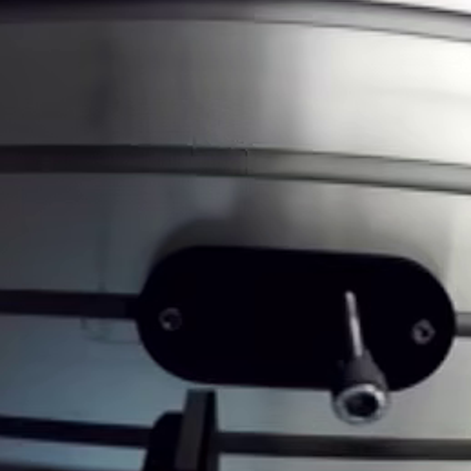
the black block actual length: 0.106 m
true width of the black block: 0.045 m
3D dist the black block seen at x=255, y=319 to the silver-grey table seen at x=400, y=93: 0.085 m
